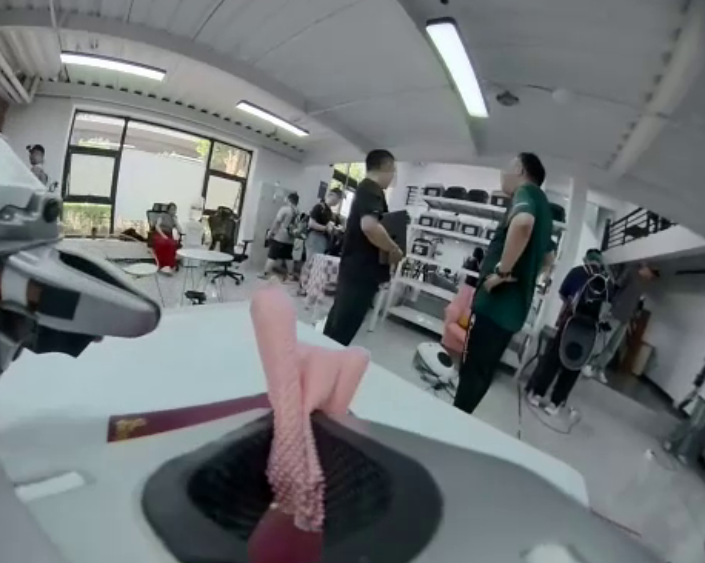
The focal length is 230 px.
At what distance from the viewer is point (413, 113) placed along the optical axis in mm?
2823

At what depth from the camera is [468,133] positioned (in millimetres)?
2738

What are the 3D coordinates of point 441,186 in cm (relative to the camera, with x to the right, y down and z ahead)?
(131.4, -136.3, 328.1)

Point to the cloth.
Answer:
(299, 394)

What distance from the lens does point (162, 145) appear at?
9.747ft

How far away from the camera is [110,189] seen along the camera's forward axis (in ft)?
8.007

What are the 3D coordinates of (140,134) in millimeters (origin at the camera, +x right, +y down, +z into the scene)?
(-3487, -2697, 2594)

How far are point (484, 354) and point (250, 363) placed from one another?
4.018 ft

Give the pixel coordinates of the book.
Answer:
(190, 420)

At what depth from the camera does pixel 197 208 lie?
11.374 ft

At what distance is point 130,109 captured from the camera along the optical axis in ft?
7.083

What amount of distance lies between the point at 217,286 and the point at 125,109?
134.80 inches

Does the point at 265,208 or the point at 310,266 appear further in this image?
the point at 265,208

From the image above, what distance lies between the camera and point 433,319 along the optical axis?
3732 millimetres

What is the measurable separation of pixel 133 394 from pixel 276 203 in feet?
16.799

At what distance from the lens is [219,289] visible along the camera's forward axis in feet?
9.715

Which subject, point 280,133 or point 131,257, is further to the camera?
point 280,133

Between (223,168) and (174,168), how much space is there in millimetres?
1038

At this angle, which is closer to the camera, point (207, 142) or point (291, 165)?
point (207, 142)
